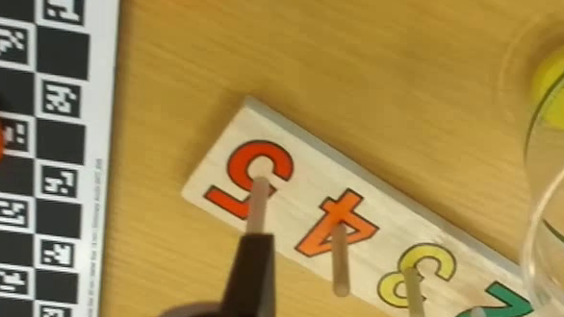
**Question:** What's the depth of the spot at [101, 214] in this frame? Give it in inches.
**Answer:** The spot at [101, 214] sits about 12.6 in away.

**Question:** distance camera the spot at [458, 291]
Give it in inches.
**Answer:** Roughly 12.8 in from the viewpoint.

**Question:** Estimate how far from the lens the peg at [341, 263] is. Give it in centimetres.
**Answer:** Maybe 28.9 cm.

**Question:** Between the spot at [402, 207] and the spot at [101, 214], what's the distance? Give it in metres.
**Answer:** That's roughly 0.134 m.

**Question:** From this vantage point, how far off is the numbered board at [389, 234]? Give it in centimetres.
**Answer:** Roughly 31.2 cm from the viewpoint.

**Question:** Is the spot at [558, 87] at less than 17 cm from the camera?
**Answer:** No.

